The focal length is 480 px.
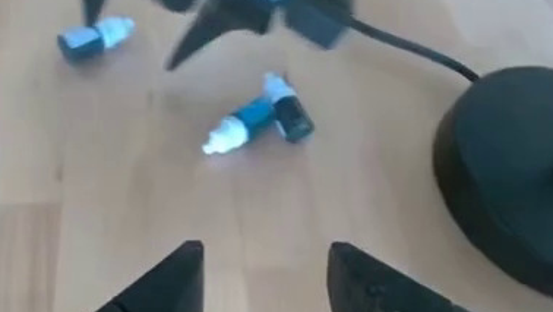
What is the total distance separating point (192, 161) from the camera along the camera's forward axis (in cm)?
27.1

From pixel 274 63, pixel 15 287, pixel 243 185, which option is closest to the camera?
pixel 15 287

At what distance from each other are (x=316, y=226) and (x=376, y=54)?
14.8 centimetres

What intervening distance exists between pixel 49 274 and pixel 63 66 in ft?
0.45

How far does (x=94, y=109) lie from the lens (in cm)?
27.7

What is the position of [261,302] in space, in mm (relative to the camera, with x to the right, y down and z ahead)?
(-8, 73, 233)

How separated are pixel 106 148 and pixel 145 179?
0.099 ft

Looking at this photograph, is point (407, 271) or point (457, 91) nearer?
point (407, 271)

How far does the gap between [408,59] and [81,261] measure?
260 mm

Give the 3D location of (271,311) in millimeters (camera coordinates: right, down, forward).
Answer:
(-3, 76, 232)

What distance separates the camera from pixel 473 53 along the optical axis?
1.233 ft

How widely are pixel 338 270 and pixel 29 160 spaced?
21.3cm

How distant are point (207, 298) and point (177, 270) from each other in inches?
5.88

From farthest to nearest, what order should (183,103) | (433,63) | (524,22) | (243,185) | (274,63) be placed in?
(524,22) > (433,63) > (274,63) > (183,103) > (243,185)

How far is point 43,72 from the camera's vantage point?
0.28 m

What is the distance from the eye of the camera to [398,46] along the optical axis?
0.35 metres

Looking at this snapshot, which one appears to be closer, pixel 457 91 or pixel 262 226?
pixel 262 226

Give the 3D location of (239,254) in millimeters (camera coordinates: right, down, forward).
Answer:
(-20, 51, 245)

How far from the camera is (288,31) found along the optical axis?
0.35 meters

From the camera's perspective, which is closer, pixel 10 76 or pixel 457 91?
pixel 10 76

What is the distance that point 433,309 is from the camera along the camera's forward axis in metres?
0.07

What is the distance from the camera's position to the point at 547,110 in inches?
12.36

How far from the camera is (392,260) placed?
0.864 ft
